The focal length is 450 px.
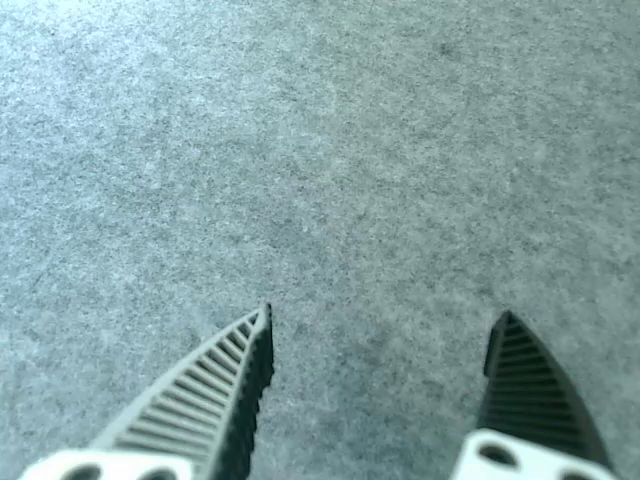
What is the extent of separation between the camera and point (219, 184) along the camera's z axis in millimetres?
212

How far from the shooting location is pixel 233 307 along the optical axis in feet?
0.614

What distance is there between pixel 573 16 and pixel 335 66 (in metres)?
0.142

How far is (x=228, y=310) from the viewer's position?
186mm

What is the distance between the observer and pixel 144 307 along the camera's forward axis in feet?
0.614

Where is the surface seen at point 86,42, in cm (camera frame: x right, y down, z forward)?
(-12.9, -11.0, 25.1)

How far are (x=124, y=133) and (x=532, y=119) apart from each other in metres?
0.203

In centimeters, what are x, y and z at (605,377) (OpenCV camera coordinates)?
(11.1, 5.2, 17.4)

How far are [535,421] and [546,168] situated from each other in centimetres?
16.1

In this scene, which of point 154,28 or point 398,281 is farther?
point 154,28

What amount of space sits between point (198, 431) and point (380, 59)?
0.216m

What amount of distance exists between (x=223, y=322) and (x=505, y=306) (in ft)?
0.380

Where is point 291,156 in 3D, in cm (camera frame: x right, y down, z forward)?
(-1.3, -4.1, 21.8)

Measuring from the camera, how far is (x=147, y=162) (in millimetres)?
217

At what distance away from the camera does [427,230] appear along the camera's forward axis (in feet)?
0.660

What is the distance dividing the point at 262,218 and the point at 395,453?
110mm

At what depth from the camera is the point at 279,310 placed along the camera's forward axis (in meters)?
0.186

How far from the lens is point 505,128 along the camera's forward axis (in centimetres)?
22.4

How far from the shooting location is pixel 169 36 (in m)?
0.253

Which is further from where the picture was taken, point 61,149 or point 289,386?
point 61,149

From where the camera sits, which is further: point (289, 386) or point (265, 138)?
point (265, 138)
